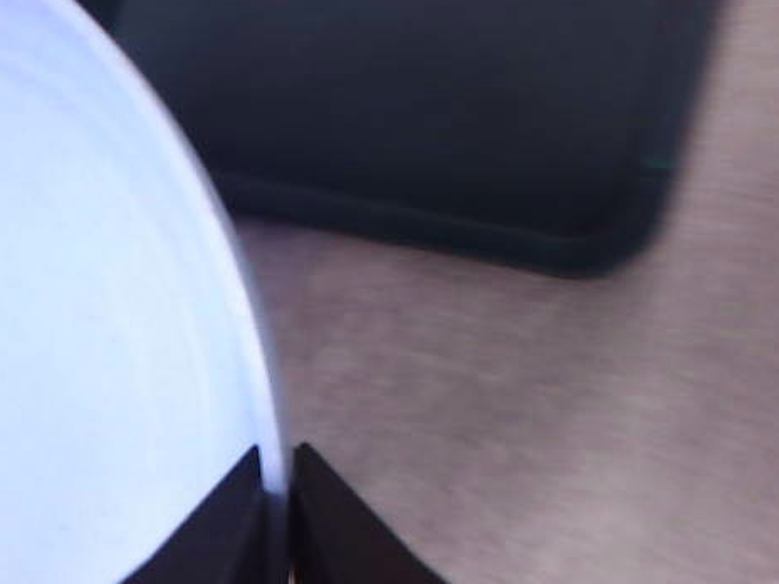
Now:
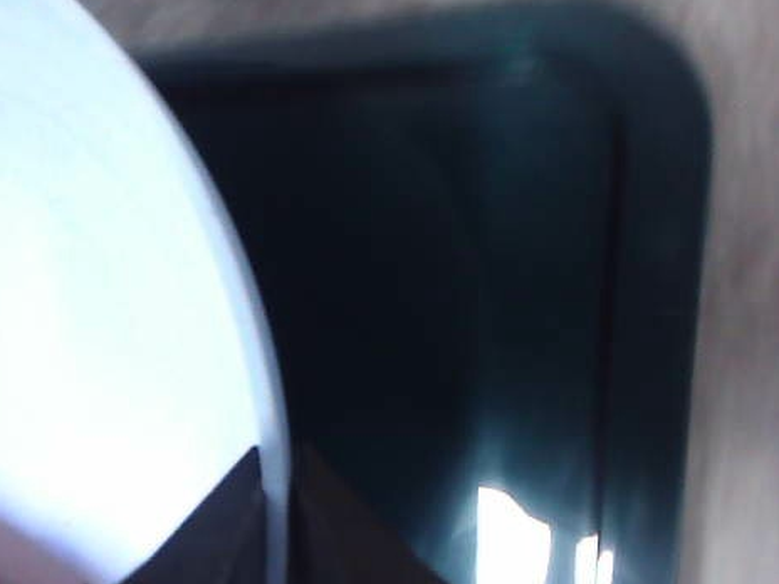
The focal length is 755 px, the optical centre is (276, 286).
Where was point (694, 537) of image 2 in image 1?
[706, 73]
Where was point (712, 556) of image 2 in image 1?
[715, 81]
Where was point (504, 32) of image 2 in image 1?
out of view
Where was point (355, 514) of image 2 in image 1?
on the gripper
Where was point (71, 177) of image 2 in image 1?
out of view
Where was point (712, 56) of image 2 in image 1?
out of view
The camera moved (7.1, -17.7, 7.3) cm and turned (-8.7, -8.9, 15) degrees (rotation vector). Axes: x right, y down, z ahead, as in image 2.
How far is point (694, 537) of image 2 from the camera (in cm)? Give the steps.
In image 1: (706, 73)
Lens distortion: small
Without the rotation = (706, 73) rotated by (8.7, 8.9, -15) degrees = (814, -232)
Disparity in y = -232 - 537 = -769 px
Pixels from centre = -232 - 286 = -518 px
Depth = (focal length × move down - pixels from centre × move ahead) / disparity = (755 × (-17.7) - (-518) × 7.3) / (-769) = (-13363.5 - (-3781.4)) / (-769) = -9582.1 / (-769) = 12.5 cm
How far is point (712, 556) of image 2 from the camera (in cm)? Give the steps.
In image 1: (715, 81)
Lens distortion: small
Without the rotation = (715, 81) rotated by (8.7, 8.9, -15) degrees = (827, -226)
Disparity in y = -226 - 556 = -782 px
Pixels from centre = -226 - 286 = -512 px
Depth = (focal length × move down - pixels from centre × move ahead) / disparity = (755 × (-17.7) - (-512) × 7.3) / (-782) = (-13363.5 - (-3737.6)) / (-782) = -9625.9 / (-782) = 12.3 cm
